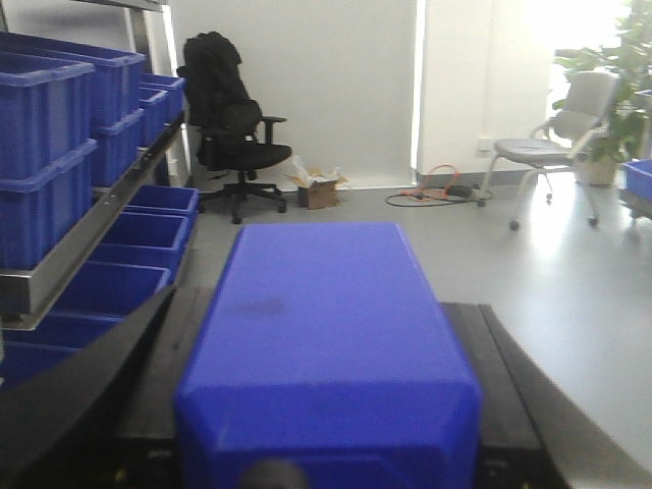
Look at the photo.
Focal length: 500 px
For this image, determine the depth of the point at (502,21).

342.2 cm.

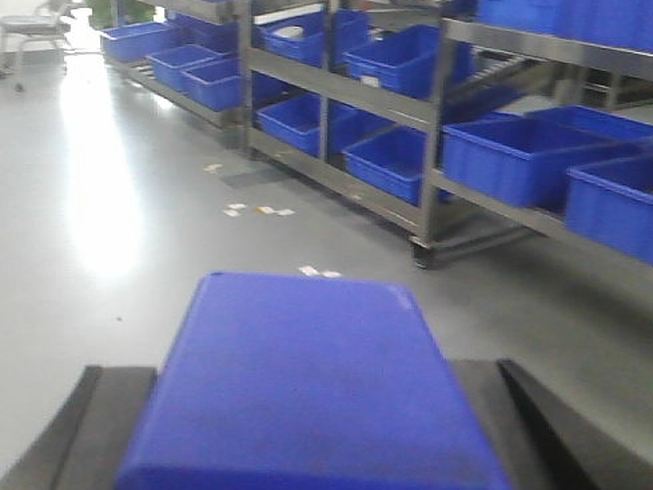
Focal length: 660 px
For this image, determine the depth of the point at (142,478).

7.2 cm.

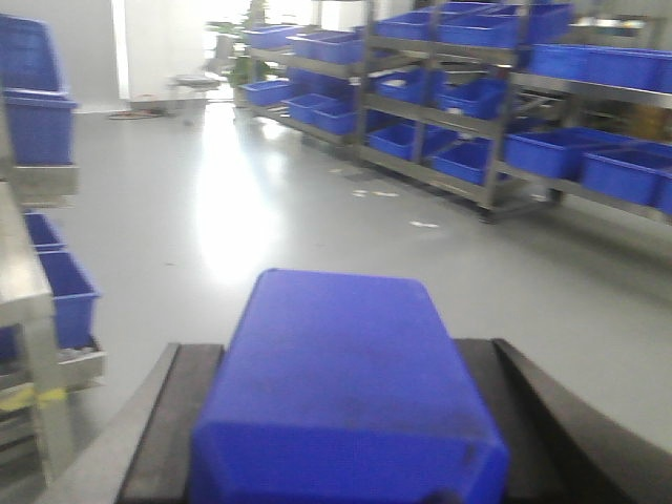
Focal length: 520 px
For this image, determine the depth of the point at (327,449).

6.7 cm.

